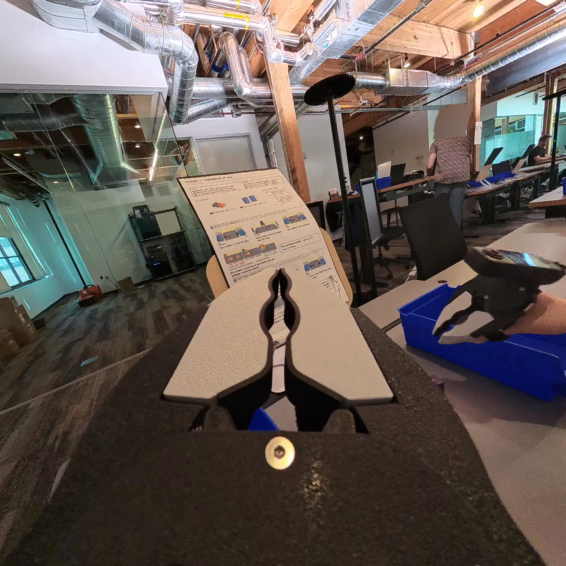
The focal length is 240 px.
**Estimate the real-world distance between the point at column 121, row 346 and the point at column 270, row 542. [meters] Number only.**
3.53

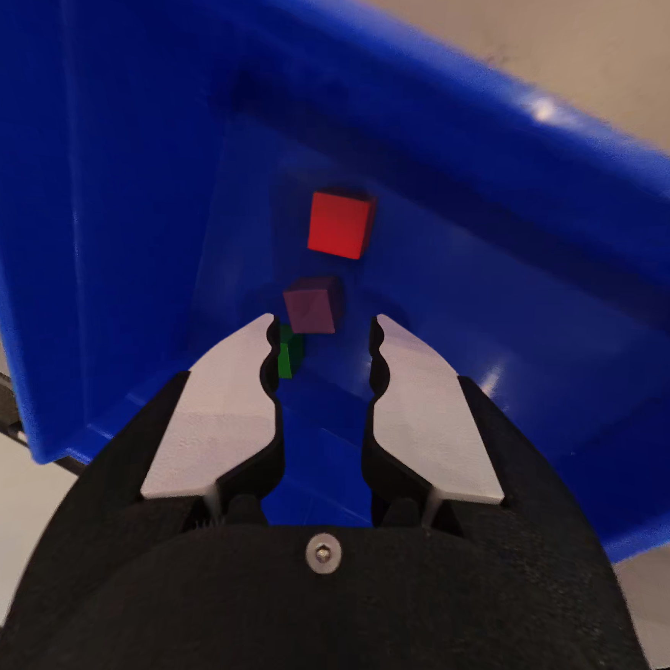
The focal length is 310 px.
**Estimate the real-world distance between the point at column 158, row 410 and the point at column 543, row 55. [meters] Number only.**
0.18

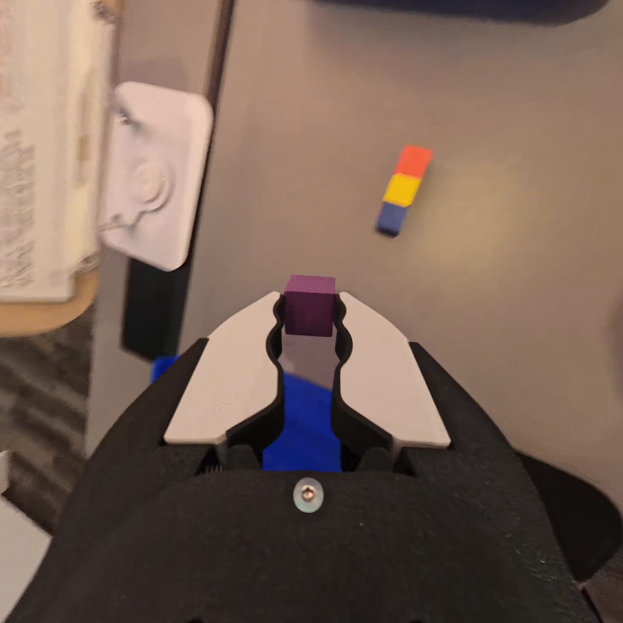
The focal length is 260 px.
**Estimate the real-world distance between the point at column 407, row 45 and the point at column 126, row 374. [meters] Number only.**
0.59

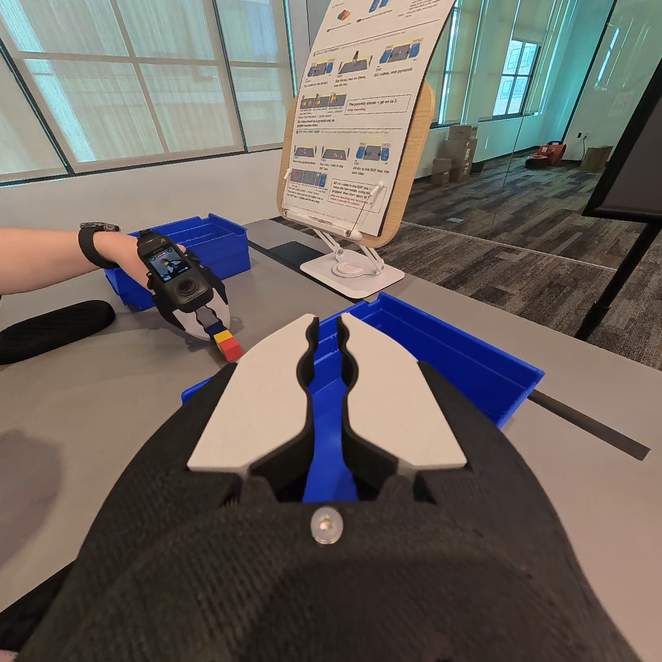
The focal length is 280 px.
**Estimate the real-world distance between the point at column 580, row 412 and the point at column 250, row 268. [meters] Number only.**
0.69

